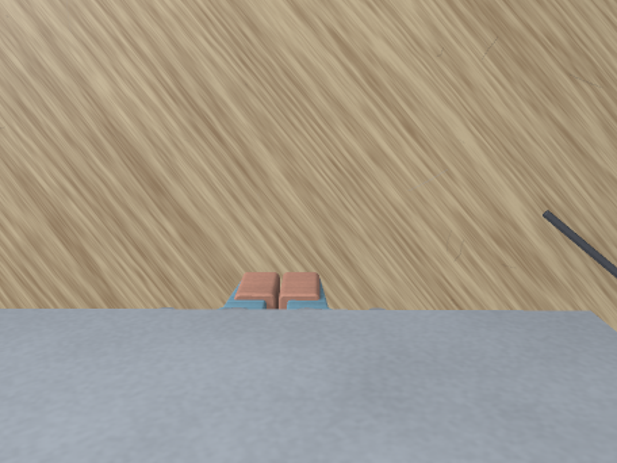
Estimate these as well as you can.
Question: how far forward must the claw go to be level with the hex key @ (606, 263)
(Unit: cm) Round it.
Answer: 5 cm

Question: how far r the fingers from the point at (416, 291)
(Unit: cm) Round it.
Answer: 7 cm

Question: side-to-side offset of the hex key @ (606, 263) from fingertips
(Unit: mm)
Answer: Right 114 mm

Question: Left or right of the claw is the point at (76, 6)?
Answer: Left

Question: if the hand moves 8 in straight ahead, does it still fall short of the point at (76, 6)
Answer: No

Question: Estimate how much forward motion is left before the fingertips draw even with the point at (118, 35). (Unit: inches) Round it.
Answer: 3 in

